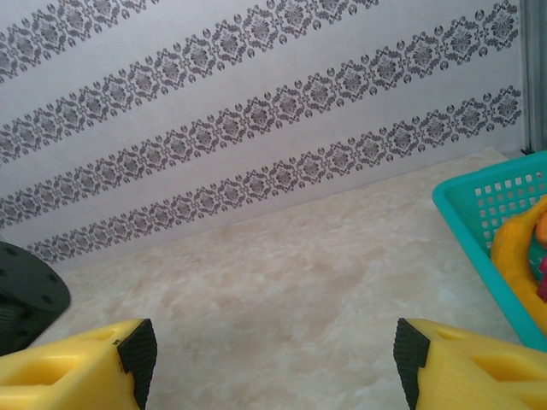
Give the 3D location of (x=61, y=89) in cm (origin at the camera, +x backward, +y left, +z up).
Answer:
(-64.6, 41.1, 23.2)

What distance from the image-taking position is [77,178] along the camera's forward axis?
0.740 metres

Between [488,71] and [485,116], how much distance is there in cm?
7.7

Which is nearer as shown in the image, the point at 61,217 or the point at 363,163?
the point at 363,163

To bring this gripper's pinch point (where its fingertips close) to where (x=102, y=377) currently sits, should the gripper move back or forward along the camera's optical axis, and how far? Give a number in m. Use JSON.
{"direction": "back", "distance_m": 0.025}

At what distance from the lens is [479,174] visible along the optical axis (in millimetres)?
378

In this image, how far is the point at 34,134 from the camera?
0.699 meters

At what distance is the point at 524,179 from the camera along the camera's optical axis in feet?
1.210

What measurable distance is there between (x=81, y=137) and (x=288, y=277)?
0.520 m

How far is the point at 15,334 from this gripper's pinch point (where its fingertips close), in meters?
0.146

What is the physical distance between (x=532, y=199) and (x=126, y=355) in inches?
17.45

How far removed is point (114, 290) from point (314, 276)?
0.444m

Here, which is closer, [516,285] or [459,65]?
[516,285]

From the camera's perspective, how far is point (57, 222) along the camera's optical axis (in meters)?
0.808

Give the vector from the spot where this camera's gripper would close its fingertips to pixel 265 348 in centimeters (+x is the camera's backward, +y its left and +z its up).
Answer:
(-32.9, 1.1, -14.0)

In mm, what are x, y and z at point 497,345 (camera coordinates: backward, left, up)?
(-72, -49, -30)

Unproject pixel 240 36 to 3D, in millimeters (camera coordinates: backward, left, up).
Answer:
(-569, 56, 294)

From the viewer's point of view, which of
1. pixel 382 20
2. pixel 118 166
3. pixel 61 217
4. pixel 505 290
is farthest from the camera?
pixel 61 217

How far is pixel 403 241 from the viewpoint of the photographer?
49.2cm

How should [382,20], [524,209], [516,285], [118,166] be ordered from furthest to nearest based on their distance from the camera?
[118,166]
[382,20]
[524,209]
[516,285]

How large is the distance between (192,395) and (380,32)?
1.961 ft

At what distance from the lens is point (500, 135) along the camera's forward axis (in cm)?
60.3

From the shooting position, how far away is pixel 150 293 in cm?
63.4

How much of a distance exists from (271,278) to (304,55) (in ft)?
1.247

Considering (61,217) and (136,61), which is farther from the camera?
(61,217)

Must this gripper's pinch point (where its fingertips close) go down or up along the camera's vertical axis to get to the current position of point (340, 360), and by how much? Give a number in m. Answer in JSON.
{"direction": "down", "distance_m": 0.131}

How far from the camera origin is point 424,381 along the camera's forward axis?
0.077 m
